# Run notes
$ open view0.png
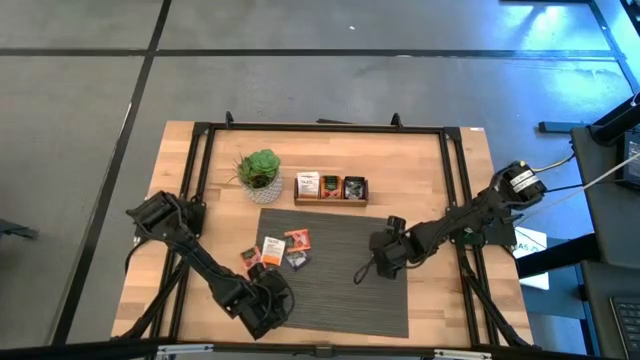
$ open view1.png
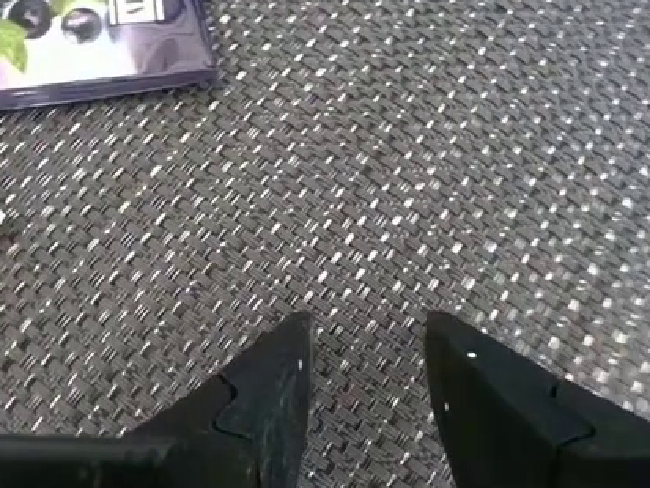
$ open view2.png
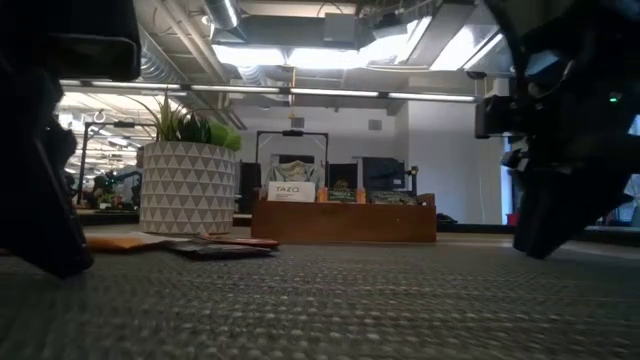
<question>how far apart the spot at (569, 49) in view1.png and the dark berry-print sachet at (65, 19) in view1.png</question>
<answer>134 mm</answer>
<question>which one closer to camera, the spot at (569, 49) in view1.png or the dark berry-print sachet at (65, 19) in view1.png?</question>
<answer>The dark berry-print sachet at (65, 19) in view1.png</answer>
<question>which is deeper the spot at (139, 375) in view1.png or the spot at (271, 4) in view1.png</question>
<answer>The spot at (271, 4) in view1.png</answer>
